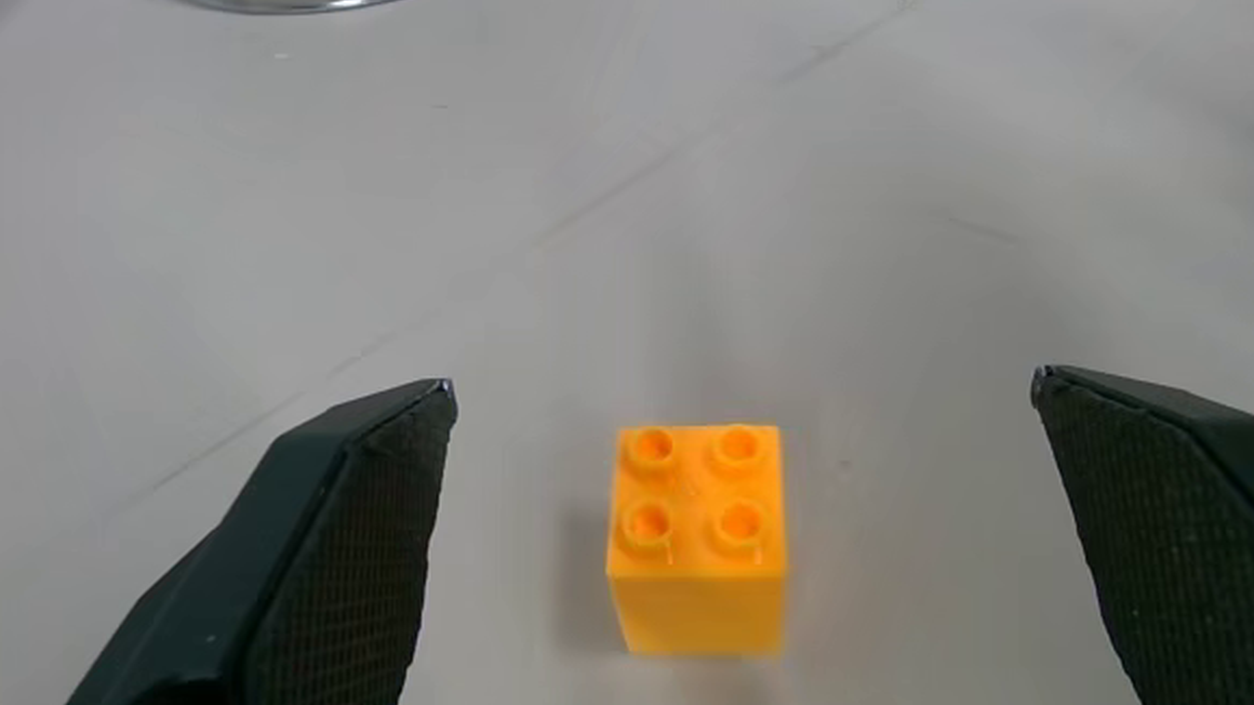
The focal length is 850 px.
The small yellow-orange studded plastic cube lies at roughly 15 cm from the camera.
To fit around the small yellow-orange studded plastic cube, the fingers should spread 3 cm.
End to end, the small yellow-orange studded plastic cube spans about 5 cm.
